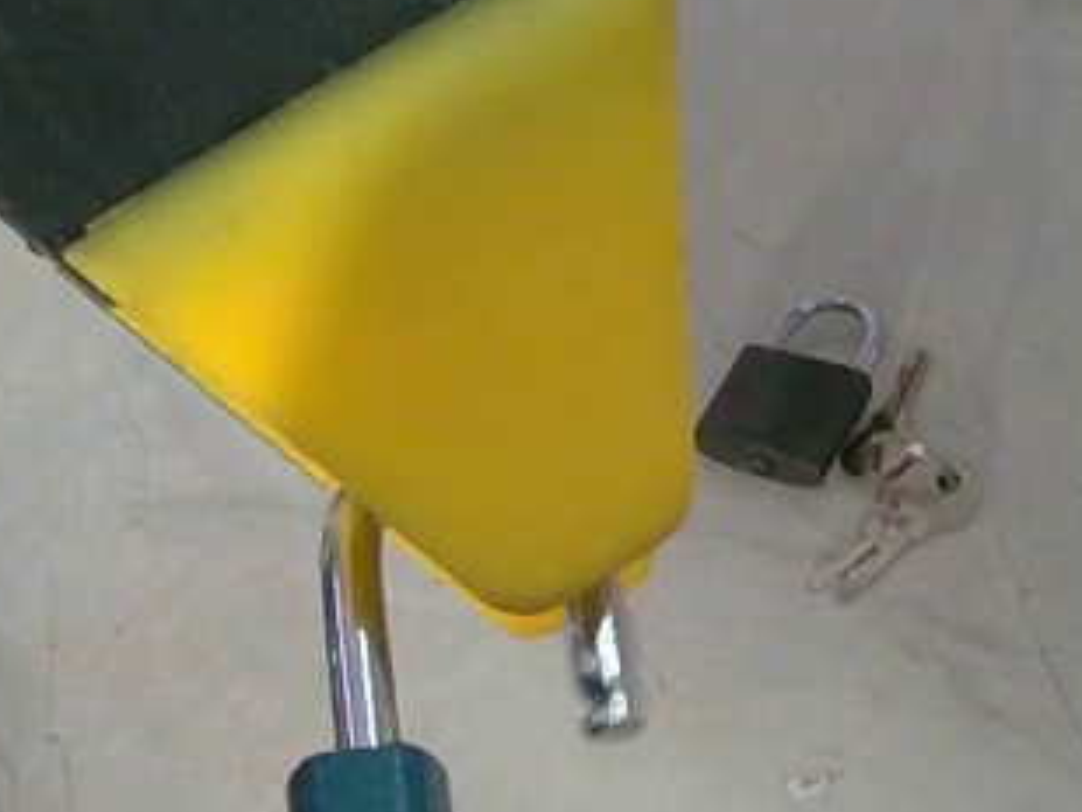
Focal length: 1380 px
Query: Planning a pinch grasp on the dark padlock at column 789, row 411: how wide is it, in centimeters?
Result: Approximately 3.2 cm
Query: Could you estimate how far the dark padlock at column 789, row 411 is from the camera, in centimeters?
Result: Approximately 31.2 cm
